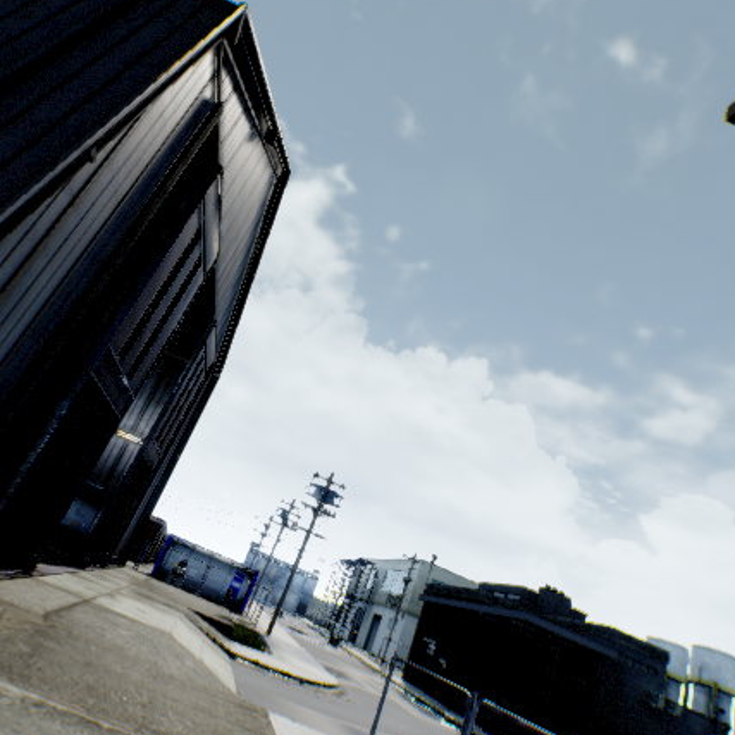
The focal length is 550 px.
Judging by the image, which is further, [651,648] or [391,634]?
[391,634]

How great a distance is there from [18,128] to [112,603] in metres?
12.9

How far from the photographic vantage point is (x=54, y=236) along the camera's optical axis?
8116 millimetres

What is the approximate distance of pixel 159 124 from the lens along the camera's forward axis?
9764 mm

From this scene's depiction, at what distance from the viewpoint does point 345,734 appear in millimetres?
15231

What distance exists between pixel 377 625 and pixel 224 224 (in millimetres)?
55492

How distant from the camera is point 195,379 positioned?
2487cm

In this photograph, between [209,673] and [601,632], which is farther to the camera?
[601,632]

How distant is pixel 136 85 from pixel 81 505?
2285 cm

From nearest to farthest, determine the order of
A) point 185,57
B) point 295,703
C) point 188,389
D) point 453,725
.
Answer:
point 185,57
point 295,703
point 188,389
point 453,725

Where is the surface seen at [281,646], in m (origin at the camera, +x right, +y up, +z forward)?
(-4.46, -14.18, 28.81)

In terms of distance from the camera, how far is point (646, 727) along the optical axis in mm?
29792

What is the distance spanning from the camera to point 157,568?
3861cm

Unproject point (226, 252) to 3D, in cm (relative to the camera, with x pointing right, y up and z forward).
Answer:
(-519, 430, 1990)

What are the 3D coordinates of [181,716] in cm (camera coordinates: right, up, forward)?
(-257, -477, 774)

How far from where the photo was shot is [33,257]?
7844mm

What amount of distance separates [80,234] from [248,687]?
13286 mm

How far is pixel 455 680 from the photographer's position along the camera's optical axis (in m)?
35.8

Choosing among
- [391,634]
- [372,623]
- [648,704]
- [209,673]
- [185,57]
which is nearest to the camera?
[185,57]

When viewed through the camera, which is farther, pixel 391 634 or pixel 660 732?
pixel 391 634

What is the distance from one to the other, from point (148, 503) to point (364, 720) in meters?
16.2

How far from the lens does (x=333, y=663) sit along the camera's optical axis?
111ft
